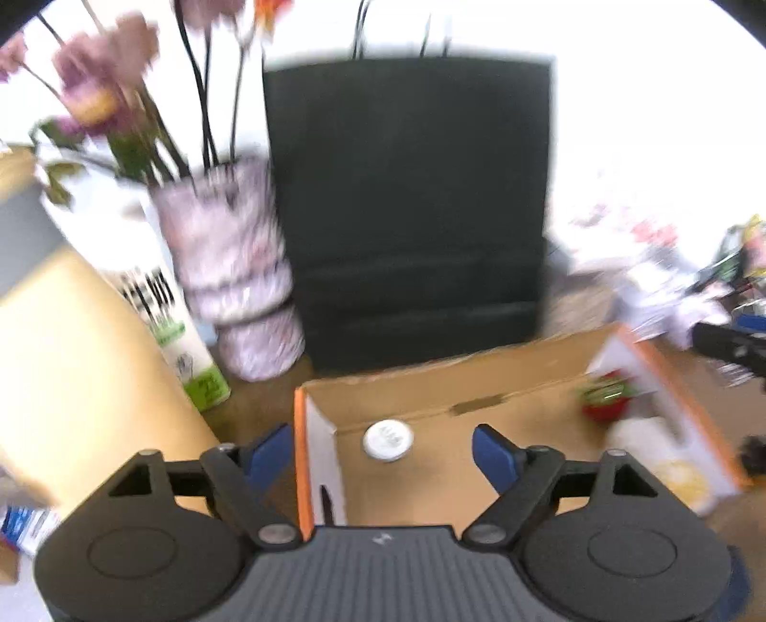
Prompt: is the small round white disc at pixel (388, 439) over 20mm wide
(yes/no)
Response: Yes.

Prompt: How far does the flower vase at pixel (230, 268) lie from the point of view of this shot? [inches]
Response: 11.6in or so.

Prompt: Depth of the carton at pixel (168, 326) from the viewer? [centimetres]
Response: It's roughly 29.3cm from the lens.

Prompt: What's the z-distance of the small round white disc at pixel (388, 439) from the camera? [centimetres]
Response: Depth: 30.8cm.

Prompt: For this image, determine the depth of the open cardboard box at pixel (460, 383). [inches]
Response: That's 12.6in.

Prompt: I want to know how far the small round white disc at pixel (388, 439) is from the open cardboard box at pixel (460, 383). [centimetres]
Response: About 8.3cm apart.

